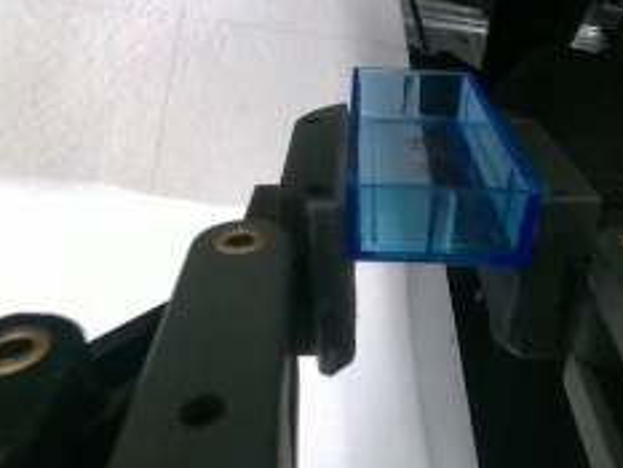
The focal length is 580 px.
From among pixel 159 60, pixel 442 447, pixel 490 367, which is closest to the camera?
pixel 442 447

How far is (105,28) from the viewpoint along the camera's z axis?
0.845 feet

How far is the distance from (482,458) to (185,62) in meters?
0.195

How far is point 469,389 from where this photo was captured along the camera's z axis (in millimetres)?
201

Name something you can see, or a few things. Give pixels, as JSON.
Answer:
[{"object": "clear blue plastic box", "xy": [434, 164]}]

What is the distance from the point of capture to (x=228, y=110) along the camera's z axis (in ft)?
0.795

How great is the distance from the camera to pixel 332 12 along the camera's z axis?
28.8 cm

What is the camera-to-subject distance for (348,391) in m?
0.186

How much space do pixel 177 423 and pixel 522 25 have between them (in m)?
0.426

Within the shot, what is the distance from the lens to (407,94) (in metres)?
0.129

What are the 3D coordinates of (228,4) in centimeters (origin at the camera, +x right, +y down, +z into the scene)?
(-3.9, -11.0, 27.9)

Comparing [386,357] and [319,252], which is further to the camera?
[386,357]

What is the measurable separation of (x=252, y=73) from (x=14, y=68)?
9.3cm

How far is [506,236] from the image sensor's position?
3.31 inches

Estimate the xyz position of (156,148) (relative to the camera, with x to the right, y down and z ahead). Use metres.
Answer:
(-0.058, -0.033, 0.227)

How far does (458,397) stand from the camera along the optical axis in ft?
0.622

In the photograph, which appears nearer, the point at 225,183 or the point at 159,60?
the point at 225,183

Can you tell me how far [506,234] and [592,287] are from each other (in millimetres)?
14
